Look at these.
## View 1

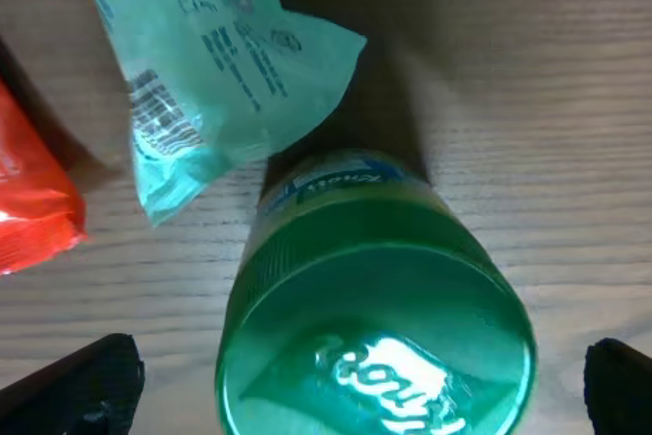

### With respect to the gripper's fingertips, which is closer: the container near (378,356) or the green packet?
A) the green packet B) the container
B) the container

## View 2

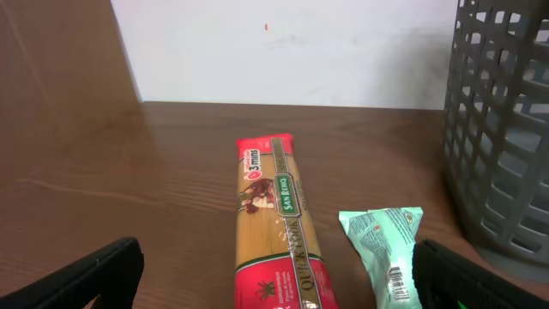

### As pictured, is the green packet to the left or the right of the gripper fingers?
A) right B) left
A) right

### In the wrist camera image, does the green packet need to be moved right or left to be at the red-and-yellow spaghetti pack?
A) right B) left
B) left

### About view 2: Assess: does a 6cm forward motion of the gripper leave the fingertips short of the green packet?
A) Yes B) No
A) Yes

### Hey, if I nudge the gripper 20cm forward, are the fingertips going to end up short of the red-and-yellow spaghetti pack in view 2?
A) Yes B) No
B) No

